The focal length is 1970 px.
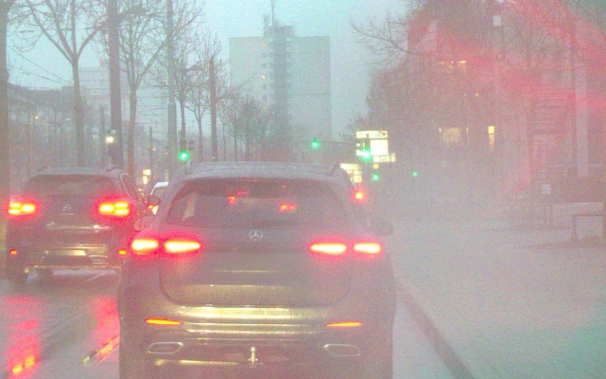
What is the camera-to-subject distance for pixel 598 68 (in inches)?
1516

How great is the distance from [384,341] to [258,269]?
36.1 inches

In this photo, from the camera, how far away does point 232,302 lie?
12.4 meters

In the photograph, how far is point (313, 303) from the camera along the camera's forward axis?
1241 centimetres

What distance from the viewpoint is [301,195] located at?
40.7 ft

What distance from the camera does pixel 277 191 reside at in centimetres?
1240

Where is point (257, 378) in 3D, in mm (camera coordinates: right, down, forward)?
(-285, 1180, 12409)

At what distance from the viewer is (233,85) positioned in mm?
12364

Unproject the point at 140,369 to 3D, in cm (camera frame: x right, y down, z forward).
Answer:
(-102, 112, 1236)

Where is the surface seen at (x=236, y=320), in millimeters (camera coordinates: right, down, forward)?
(-416, 812, 12342)

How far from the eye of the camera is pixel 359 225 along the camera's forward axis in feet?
40.6

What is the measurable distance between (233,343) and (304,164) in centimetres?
120

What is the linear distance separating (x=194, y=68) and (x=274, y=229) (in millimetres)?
1123

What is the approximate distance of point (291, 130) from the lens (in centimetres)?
1240

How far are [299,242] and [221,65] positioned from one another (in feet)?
3.96

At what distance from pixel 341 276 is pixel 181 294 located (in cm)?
101

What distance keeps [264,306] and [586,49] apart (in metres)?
26.8

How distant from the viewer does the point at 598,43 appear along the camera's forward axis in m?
38.3
